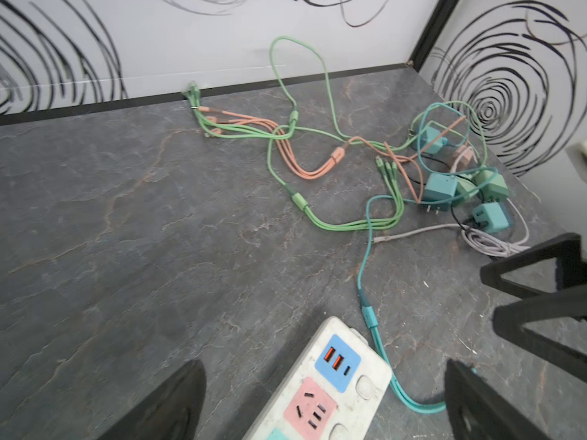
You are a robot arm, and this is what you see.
For an observer way out past the power strip and the teal plug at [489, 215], facing the camera, which would be the foreground object, the teal plug or the power strip?
A. the power strip
B. the teal plug
Answer: B
If the wrist turned the camera toward the teal plug, would it be turning right or left?
A. right
B. left
Answer: A
To make 'the power strip is ___ the camera than the teal plug' true, which would you put in the blank, farther from or closer to?
A. closer to
B. farther from
Answer: A
If the power strip slides left in the image, does the sideways gap between it and the teal plug get smaller?
A. no
B. yes
Answer: A
Does a band rising from the image's bottom edge touch the teal plug before it touches the power strip?
A. yes
B. no
Answer: B
